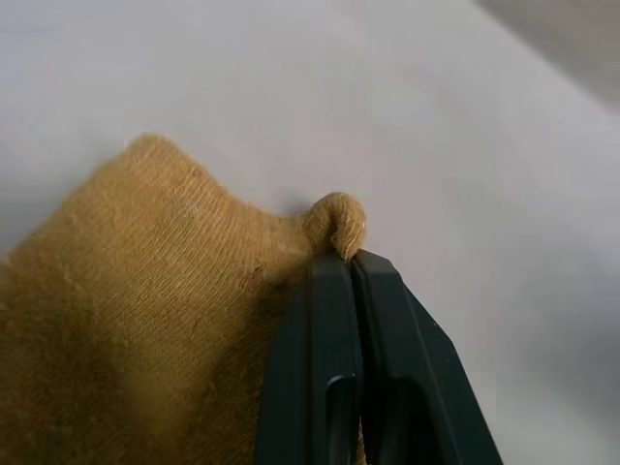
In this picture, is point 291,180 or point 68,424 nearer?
point 68,424

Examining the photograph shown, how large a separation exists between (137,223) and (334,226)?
0.049 metres

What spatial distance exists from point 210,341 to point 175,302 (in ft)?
0.040

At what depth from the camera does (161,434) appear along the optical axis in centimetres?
7.7

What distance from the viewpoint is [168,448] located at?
2.99 inches

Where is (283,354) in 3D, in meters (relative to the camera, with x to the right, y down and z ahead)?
(-0.005, 0.020, 0.062)

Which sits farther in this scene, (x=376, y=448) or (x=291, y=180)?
(x=291, y=180)

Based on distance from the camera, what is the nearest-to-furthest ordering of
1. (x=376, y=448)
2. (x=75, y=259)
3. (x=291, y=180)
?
1. (x=376, y=448)
2. (x=75, y=259)
3. (x=291, y=180)

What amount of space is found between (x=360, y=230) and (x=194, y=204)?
0.043 m

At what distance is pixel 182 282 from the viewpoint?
9.0 cm

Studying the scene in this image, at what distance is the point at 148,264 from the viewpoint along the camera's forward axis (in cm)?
8.9

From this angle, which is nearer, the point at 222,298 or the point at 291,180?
the point at 222,298

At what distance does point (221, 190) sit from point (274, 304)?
0.035 meters

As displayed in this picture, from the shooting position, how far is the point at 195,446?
0.077 metres

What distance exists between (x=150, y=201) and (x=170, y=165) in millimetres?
13

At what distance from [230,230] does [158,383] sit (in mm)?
40

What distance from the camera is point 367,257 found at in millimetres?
88

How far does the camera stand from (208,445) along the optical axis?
77 millimetres

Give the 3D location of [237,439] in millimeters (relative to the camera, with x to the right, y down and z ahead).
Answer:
(-15, 42, 77)

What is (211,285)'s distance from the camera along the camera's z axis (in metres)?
0.092

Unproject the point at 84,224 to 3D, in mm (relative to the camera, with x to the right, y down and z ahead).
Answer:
(-53, -2, 88)

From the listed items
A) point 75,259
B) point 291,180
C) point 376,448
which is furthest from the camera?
point 291,180

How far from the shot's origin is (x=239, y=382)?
0.275 feet
